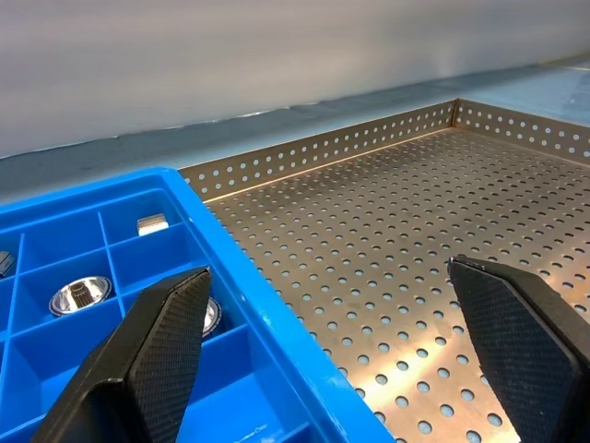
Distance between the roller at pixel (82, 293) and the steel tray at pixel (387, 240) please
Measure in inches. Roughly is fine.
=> Close to 10 in.
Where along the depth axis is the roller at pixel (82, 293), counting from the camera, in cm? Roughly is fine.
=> Roughly 21 cm from the viewpoint.
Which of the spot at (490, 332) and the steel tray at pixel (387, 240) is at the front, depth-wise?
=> Pretty sure it's the spot at (490, 332).
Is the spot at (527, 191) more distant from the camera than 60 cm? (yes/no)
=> no
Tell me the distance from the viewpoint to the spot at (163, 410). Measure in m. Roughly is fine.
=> Roughly 0.07 m from the viewpoint.
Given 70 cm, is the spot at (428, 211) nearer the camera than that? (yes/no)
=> yes
